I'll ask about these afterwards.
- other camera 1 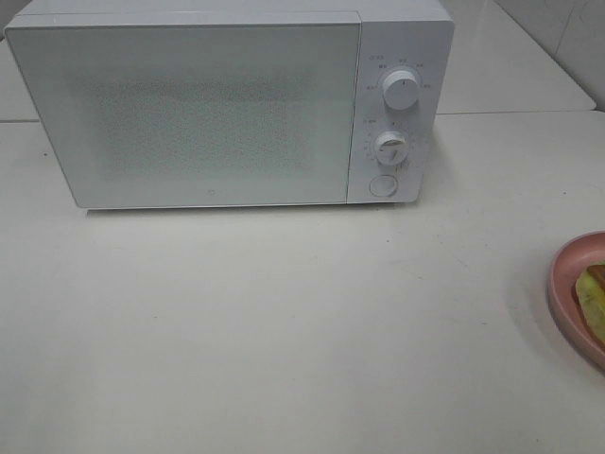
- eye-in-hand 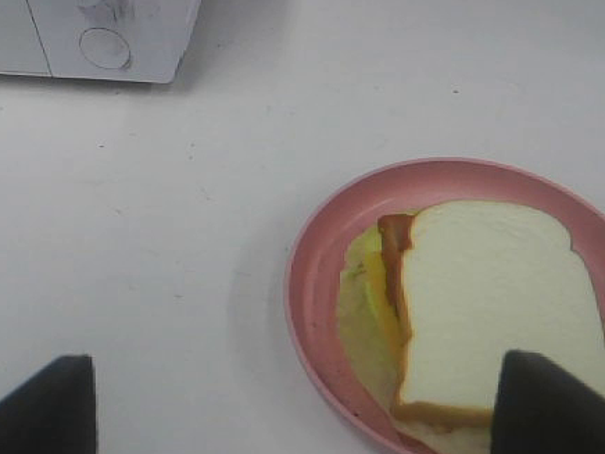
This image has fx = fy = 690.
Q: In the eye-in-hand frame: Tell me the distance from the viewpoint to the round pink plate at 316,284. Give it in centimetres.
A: Relative to the camera, the round pink plate at 316,284 sits at a depth of 41.7 centimetres.
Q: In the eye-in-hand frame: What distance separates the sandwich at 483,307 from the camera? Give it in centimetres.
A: The z-distance from the camera to the sandwich at 483,307 is 36.0 centimetres.
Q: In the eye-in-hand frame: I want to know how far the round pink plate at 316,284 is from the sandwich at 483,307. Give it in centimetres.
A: A string stretched from the round pink plate at 316,284 to the sandwich at 483,307 would measure 10.2 centimetres.
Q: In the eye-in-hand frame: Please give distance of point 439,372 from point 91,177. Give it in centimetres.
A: Straight-line distance, point 439,372 to point 91,177: 27.9 centimetres.
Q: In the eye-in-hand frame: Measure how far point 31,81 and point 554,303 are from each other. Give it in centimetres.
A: The real-world distance between point 31,81 and point 554,303 is approximately 42.0 centimetres.
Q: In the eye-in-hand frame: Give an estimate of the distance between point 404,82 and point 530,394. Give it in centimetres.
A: The vector from point 404,82 to point 530,394 has a length of 47.2 centimetres.
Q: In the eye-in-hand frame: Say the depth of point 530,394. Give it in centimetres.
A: Measured from the camera, point 530,394 is 10.6 centimetres away.
